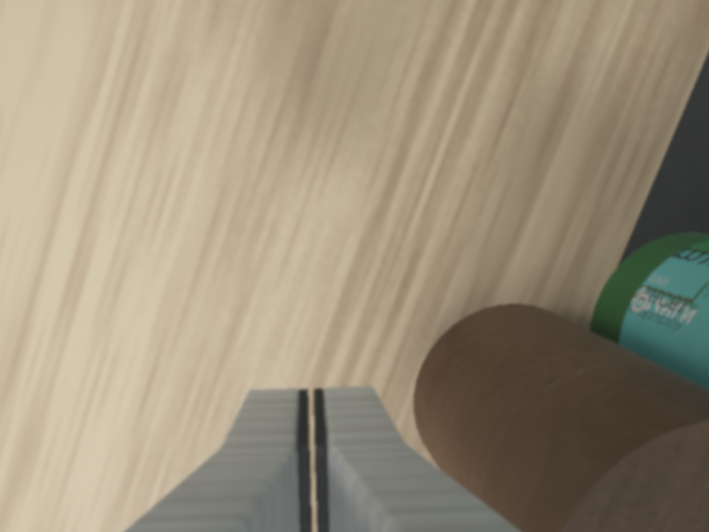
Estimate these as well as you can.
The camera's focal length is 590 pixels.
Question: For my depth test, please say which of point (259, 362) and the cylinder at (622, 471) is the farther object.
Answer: point (259, 362)

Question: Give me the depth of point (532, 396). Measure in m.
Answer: around 0.133m

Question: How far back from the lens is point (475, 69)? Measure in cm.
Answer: around 17.2cm

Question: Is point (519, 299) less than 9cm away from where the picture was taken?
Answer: nope

